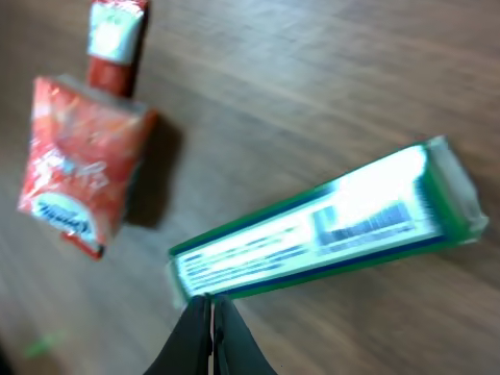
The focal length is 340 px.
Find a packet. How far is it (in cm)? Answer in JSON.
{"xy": [91, 125], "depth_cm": 14.9}
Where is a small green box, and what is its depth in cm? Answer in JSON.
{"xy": [394, 211], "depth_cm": 8.0}
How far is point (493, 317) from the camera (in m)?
0.097
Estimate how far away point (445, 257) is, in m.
0.102
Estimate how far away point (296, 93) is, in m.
0.124
